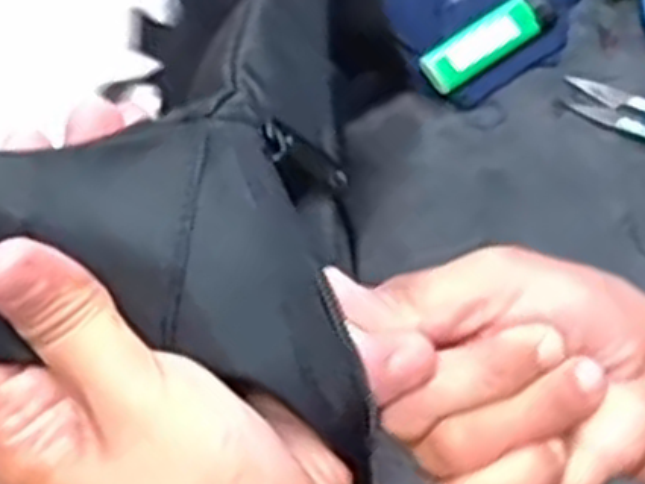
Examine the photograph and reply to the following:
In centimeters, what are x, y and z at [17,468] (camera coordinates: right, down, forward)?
(-7.2, 5.4, 26.8)

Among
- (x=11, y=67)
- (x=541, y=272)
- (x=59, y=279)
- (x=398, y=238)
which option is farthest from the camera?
(x=11, y=67)

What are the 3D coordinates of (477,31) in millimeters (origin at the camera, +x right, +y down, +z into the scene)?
(82, -113, 573)

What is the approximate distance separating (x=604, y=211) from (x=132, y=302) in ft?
1.06

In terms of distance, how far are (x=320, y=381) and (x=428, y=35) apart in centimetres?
34.3

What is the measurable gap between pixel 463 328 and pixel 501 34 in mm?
318

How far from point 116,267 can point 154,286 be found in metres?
0.01

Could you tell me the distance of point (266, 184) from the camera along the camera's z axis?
0.947ft

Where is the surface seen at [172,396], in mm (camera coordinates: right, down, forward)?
(-35, 36, 261)

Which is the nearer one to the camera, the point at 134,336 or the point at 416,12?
the point at 134,336

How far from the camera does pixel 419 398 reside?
28.0 cm

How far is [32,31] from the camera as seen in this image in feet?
1.98

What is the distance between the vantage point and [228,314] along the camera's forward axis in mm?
271

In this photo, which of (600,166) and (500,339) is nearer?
(500,339)

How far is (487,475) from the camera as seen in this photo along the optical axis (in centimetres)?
27.5

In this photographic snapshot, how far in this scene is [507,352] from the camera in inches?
11.20

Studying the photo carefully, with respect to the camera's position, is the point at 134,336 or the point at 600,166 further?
the point at 600,166

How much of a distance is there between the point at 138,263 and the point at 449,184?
0.997ft

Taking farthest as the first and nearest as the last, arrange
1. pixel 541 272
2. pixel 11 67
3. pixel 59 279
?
pixel 11 67
pixel 541 272
pixel 59 279

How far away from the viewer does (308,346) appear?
0.27 m

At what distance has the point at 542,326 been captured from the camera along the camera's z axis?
29.1cm

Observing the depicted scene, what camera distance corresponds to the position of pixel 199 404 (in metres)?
0.26

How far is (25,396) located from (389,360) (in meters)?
0.09
